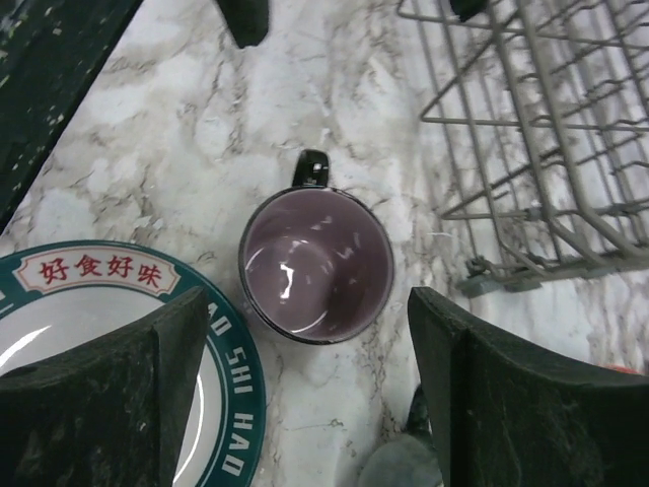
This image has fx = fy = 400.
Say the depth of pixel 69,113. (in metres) 0.283 m
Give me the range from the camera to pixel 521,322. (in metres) 0.354 m
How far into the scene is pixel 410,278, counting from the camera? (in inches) 13.0 in
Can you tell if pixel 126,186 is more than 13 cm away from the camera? yes
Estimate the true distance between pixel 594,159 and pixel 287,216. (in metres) 0.381 m
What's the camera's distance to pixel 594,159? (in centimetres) 44.0 cm
